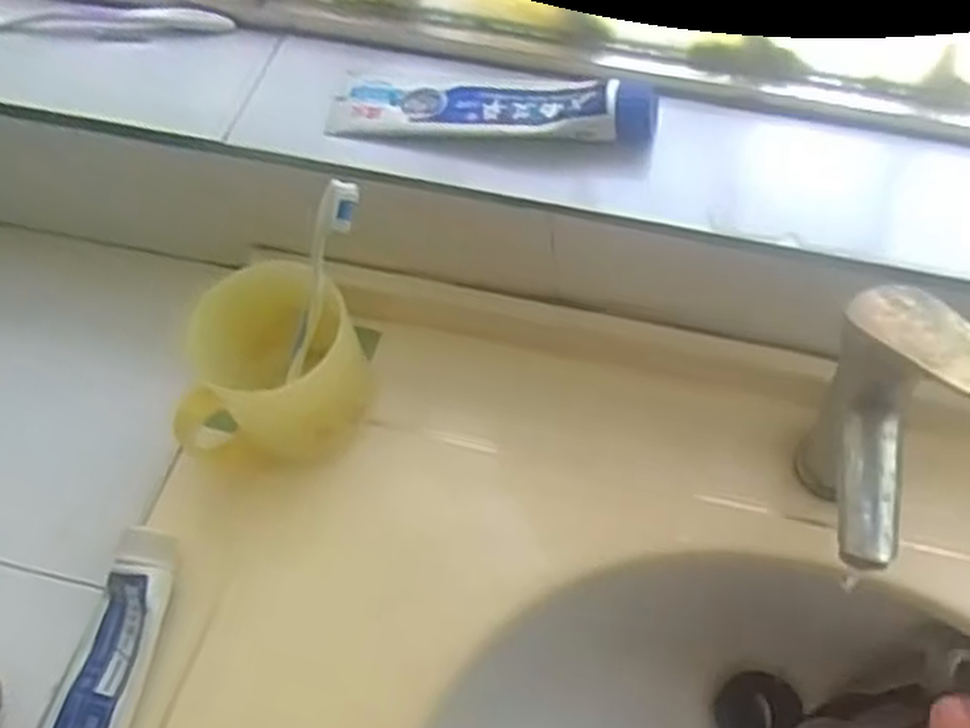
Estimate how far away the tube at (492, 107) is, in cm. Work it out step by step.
Edges: (333, 103), (658, 113)
Actual size ≈ 18.9 cm
Size in the image = √((658 - 333)² + (113 - 103)²) = 325 px
Focal length ≈ 950 px
Distance from the camera = focal length · actual size / size in the image = 950 · 18.9 / 325 = 55.2 cm
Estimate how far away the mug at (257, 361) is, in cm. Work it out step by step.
Edges: (274, 260), (274, 460)
Actual size ≈ 12.0 cm
Size in the image = 460 - 260 = 200 px
Distance from the camera = focal length · actual size / size in the image = 950 · 12.0 / 200 = 57.0 cm
